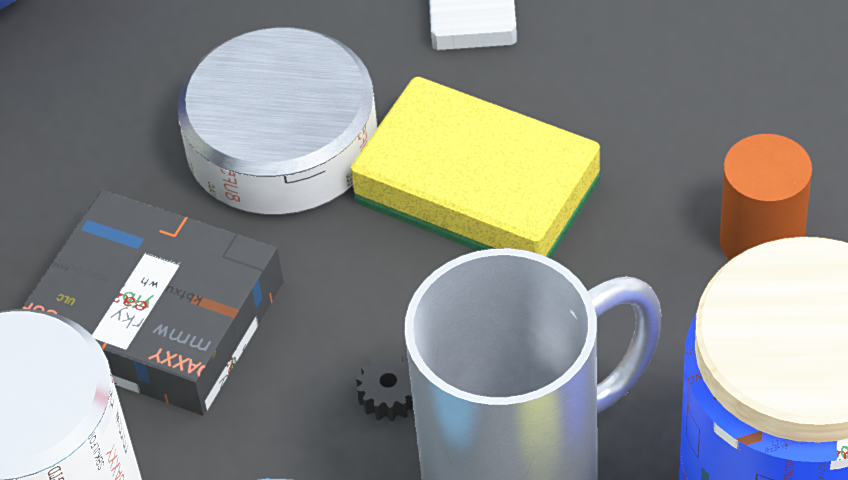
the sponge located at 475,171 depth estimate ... 101.3 centimetres
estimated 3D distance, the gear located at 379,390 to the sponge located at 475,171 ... 10.9 centimetres
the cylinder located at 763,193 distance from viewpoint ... 96.7 centimetres
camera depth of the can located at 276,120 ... 102.5 centimetres
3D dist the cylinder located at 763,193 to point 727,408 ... 16.6 centimetres
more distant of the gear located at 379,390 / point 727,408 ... the gear located at 379,390
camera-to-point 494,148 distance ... 102.0 centimetres
